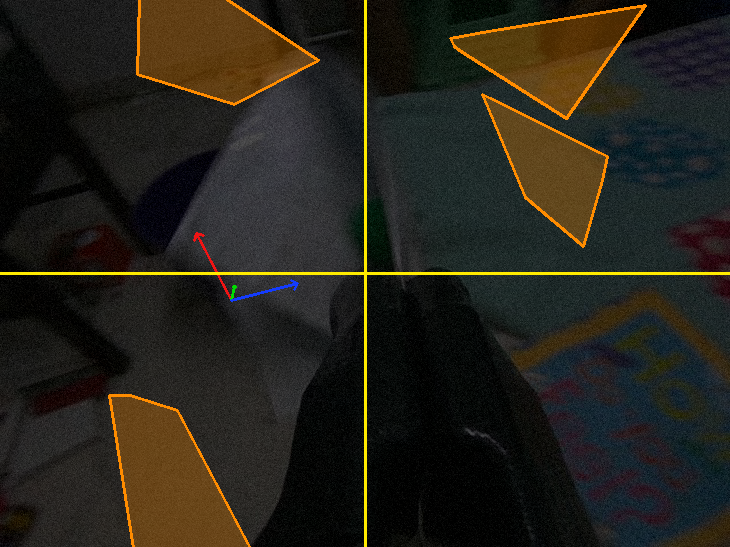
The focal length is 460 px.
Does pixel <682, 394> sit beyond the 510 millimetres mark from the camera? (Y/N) N
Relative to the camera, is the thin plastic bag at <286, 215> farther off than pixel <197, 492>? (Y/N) N
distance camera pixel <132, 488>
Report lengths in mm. Approx. 820 millimetres
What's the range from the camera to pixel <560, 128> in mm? Approx. 576 millimetres
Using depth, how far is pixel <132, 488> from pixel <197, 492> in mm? Approx. 125 millimetres
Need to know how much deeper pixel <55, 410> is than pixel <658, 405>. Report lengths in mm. Approx. 583 millimetres
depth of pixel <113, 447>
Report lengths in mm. Approx. 867 millimetres
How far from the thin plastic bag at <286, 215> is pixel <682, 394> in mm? Approx. 347 millimetres
